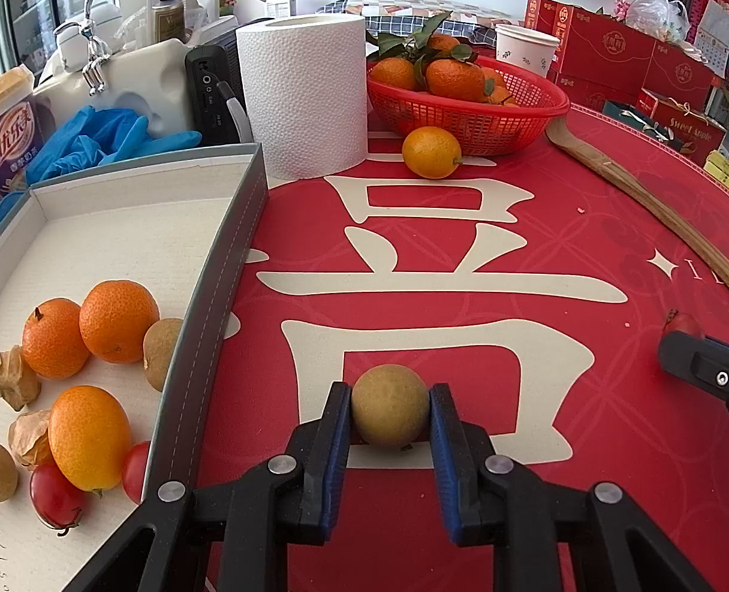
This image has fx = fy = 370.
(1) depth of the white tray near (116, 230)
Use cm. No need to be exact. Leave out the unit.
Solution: 20
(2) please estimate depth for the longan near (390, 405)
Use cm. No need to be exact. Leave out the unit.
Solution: 10
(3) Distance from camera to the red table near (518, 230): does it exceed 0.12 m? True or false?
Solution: true
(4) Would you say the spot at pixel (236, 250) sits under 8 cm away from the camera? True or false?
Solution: false
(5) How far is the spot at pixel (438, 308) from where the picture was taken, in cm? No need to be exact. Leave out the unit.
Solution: 16
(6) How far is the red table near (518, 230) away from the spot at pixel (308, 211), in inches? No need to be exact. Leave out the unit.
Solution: 5
